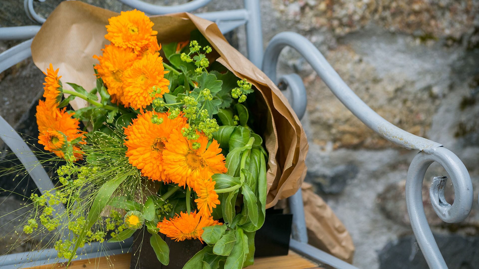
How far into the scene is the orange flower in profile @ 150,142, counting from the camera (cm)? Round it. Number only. 43
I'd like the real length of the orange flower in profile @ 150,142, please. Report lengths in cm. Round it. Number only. 6
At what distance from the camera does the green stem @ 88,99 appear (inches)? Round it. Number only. 20
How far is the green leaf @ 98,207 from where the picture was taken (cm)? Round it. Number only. 43
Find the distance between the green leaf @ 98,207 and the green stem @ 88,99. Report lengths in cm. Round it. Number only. 13
